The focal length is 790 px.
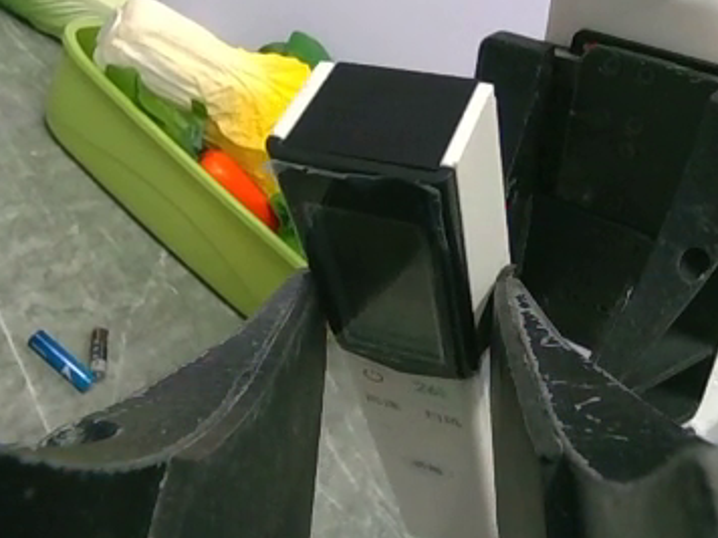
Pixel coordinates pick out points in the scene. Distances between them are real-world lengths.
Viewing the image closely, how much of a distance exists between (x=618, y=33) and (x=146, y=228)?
0.503 m

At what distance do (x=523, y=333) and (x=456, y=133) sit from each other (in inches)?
1.24

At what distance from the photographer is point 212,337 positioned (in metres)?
0.610

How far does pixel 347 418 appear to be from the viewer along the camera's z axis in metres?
0.085

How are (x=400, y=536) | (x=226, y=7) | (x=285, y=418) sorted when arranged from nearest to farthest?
(x=400, y=536) → (x=285, y=418) → (x=226, y=7)

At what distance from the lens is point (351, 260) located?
12.8cm

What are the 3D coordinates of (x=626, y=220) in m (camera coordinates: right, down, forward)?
(0.080, -0.014, 0.230)

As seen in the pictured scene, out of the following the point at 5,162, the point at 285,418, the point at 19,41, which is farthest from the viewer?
the point at 19,41

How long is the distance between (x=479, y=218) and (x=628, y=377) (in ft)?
0.389

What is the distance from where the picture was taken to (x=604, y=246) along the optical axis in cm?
23.8

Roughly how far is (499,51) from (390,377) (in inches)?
5.90

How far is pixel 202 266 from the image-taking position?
0.651 meters

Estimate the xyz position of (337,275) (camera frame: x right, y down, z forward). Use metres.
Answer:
(-0.003, 0.001, 0.133)

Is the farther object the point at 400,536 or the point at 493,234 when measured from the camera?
the point at 493,234

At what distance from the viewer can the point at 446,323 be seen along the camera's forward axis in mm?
115

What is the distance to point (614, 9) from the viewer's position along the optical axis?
21.5cm

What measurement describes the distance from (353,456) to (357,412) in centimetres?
1.5

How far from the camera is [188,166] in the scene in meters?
0.606

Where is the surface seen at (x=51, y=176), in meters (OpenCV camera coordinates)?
(-0.233, -0.072, 0.624)

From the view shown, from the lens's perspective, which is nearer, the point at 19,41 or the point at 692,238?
the point at 692,238

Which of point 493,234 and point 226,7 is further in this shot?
point 226,7

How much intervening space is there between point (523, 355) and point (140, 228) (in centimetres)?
58.5

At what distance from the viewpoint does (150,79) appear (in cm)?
61.9
